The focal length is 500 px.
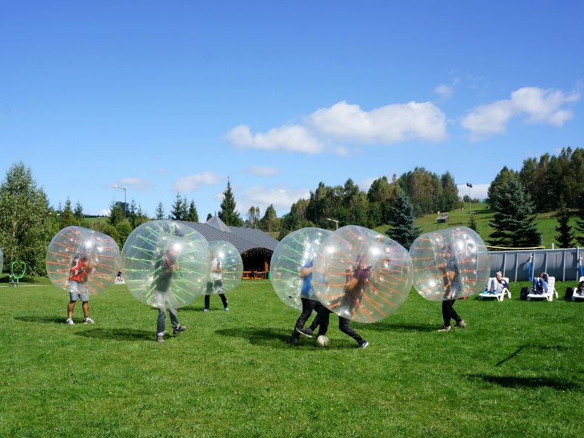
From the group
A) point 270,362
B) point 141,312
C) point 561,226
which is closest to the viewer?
point 270,362

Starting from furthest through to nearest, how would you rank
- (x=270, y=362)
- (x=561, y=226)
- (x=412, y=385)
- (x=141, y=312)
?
(x=561, y=226), (x=141, y=312), (x=270, y=362), (x=412, y=385)

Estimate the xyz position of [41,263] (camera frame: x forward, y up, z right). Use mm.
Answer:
(44352, -4087, -22919)

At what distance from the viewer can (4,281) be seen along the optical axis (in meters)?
42.0

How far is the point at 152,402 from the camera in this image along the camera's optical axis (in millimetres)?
6519

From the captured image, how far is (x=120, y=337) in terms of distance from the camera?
454 inches

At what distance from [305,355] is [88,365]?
13.1 ft

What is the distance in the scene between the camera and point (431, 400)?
6.98 m

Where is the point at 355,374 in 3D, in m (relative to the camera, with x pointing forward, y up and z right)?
(8.28, -2.54, 1.03)

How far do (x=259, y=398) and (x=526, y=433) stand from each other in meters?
3.23

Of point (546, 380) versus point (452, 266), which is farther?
point (452, 266)

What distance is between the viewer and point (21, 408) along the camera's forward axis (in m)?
6.15

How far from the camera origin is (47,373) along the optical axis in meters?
7.92

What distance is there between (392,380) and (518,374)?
84.7 inches

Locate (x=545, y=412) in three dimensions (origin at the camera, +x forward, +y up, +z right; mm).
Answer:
(6490, -2421, 3148)

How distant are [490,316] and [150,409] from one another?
1251 cm

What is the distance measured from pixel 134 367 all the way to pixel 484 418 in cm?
551

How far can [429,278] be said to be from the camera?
12391mm

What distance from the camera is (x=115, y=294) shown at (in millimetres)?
25508

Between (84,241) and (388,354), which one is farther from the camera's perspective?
(84,241)

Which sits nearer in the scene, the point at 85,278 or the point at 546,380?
the point at 546,380

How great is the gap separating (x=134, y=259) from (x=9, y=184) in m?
43.1

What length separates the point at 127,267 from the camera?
10.1 m
